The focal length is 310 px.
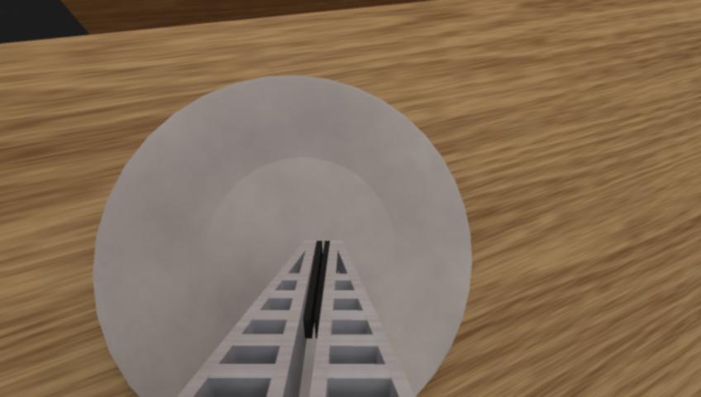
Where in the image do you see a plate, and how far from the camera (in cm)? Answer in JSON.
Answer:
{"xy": [257, 208], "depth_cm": 18.9}

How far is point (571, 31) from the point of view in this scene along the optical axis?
287 mm

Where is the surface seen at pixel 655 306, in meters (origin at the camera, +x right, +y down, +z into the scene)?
(0.270, 0.096, 0.274)

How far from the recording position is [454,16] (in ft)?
0.828

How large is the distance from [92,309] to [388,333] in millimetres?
167

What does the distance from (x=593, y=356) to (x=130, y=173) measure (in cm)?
34.9

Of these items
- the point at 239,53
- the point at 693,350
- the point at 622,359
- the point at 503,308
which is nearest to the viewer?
the point at 239,53

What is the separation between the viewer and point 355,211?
20.6 centimetres

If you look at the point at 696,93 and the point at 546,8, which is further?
the point at 696,93

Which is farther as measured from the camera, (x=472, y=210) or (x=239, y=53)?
(x=472, y=210)

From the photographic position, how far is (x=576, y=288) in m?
0.253

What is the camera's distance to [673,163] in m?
0.303

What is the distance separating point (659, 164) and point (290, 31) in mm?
358

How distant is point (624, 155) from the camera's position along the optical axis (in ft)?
0.939

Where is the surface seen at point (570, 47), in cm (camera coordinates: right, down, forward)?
(20.2, -13.9, 28.4)

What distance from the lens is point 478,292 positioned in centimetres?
22.8

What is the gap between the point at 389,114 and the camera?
7.84 inches

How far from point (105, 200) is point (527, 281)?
0.290 meters
